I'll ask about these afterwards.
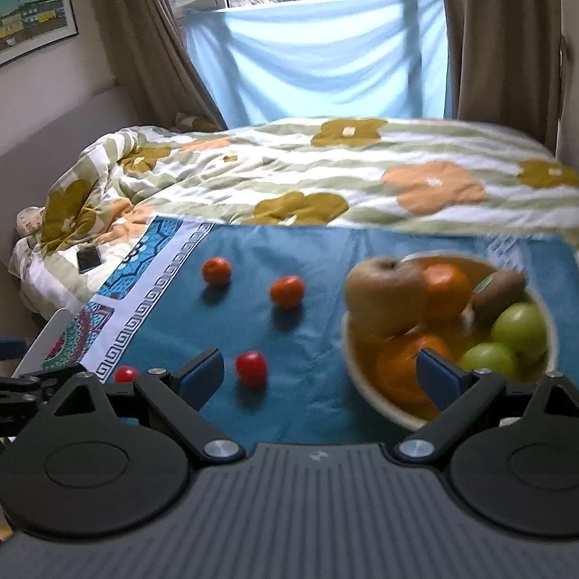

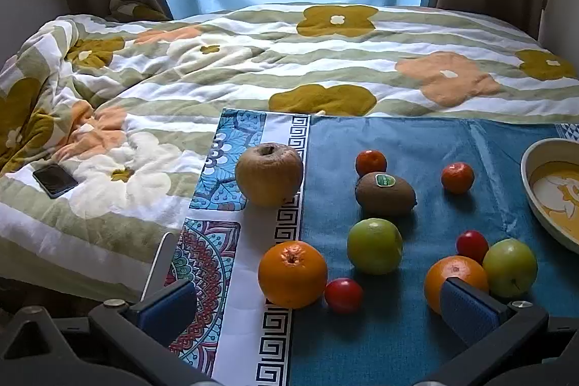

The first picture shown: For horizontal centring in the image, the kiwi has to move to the left.
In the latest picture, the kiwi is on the right.
